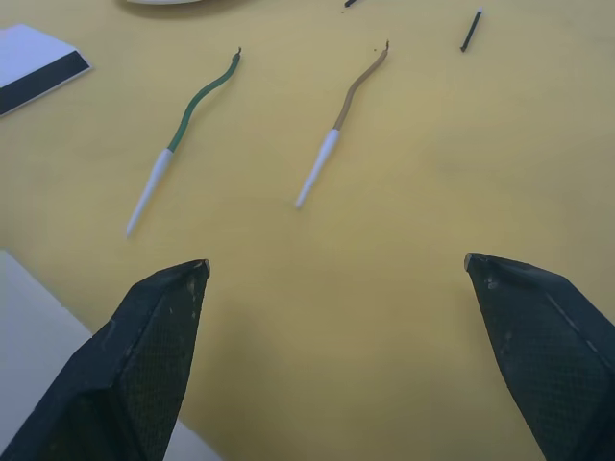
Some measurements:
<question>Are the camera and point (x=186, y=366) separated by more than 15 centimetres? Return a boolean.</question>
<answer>False</answer>
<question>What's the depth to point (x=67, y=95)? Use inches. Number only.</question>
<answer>7.9</answer>
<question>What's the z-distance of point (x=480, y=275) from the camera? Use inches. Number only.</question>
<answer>3.8</answer>
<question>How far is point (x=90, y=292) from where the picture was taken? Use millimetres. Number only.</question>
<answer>131</answer>
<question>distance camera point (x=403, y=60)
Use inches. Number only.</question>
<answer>7.9</answer>
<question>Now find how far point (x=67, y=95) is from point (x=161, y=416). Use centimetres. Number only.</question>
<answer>19.4</answer>
